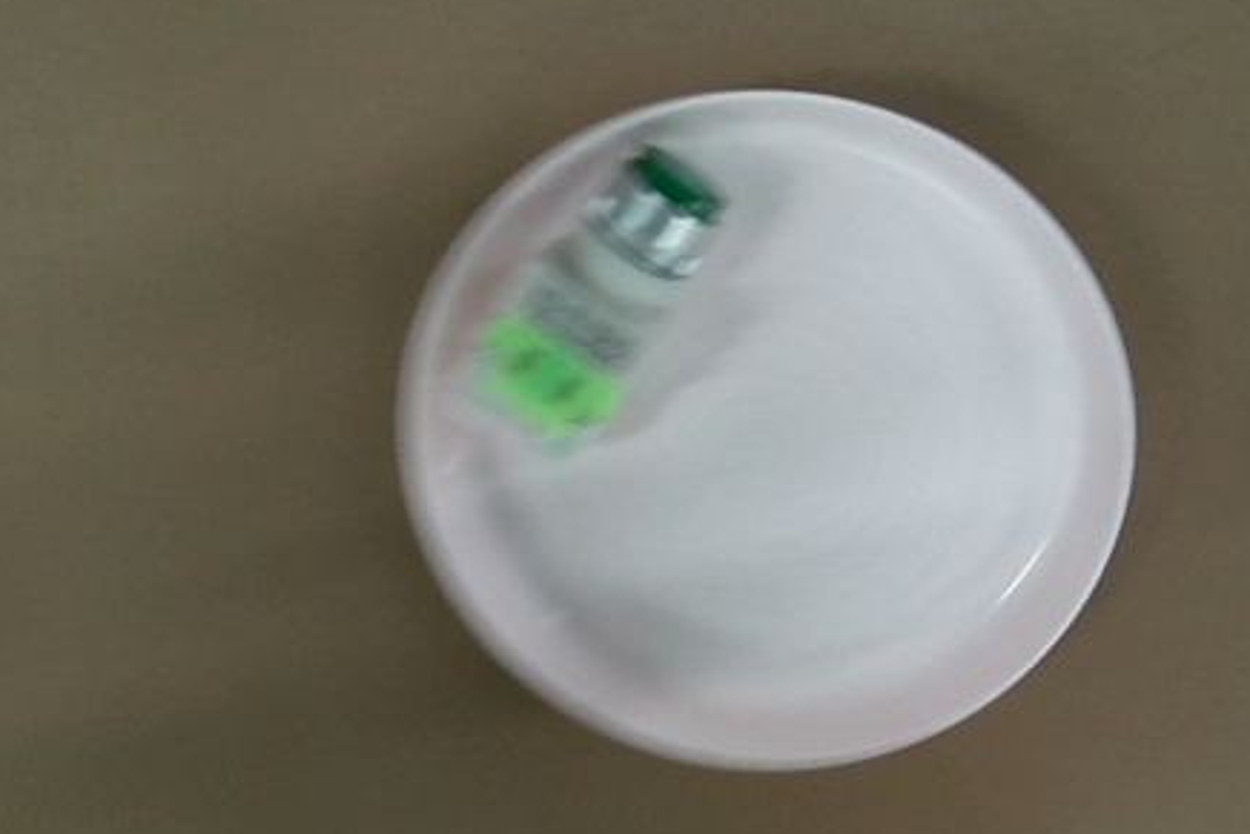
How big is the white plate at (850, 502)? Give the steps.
True size ≈ 18.7 cm
Edge pixels: (399, 429), (1133, 429)
Size in the image = 1133 - 399 = 734 px
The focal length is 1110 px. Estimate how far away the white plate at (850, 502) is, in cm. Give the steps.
Distance = focal length · true size / size in the image = 1110 · 18.7 / 734 = 28.3 cm
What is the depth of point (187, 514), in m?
0.325
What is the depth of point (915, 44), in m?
0.253
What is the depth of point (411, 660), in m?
0.341
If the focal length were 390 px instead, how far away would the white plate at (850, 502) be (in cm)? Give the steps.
Distance = focal length · true size / size in the image = 390 · 18.7 / 734 = 9.9 cm
